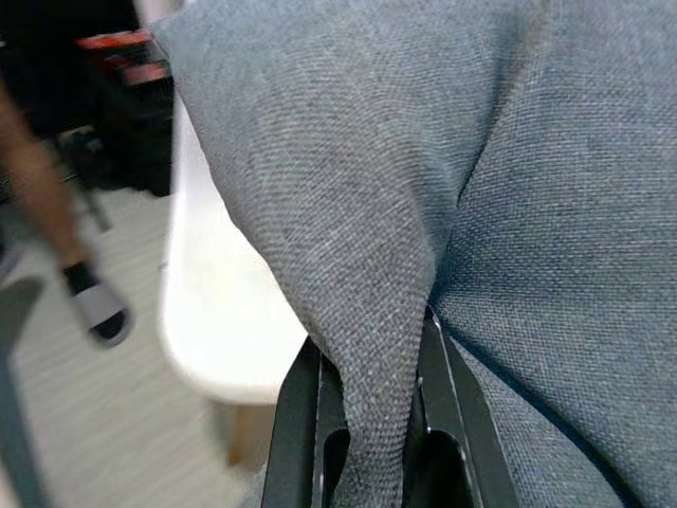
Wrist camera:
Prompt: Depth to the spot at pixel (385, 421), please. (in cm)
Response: Depth: 6.8 centimetres.

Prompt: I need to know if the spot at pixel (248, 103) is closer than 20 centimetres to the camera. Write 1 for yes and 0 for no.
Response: 1

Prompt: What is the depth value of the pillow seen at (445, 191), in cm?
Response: 8.4 centimetres or so.

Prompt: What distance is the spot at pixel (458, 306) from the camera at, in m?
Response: Close to 0.099 metres.

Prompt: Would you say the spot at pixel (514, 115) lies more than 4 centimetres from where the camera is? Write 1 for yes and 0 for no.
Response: 1

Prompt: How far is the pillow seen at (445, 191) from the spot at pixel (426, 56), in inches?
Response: Roughly 1.2 inches.

